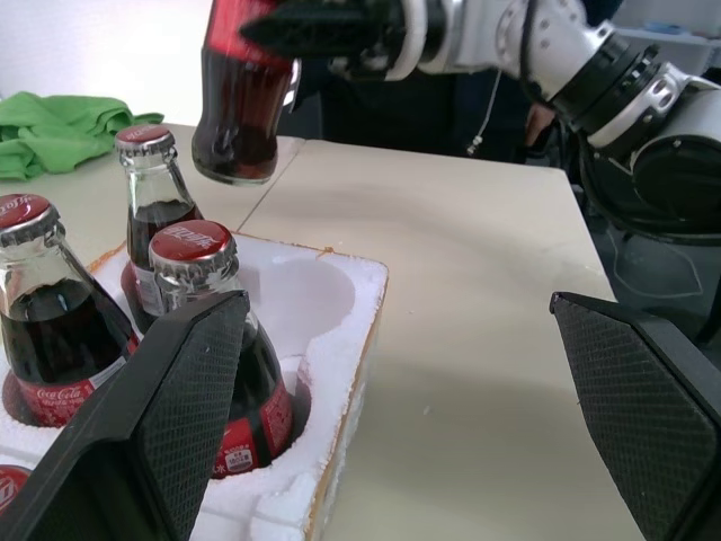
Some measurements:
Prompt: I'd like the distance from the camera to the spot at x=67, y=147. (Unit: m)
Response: 0.589

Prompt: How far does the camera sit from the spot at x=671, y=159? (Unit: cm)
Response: 26.2

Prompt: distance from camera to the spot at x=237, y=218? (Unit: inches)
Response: 20.0

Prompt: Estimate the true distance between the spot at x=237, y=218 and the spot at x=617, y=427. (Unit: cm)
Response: 47.6

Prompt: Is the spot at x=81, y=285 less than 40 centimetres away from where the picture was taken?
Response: Yes

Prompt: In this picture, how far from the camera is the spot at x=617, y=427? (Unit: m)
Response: 0.077

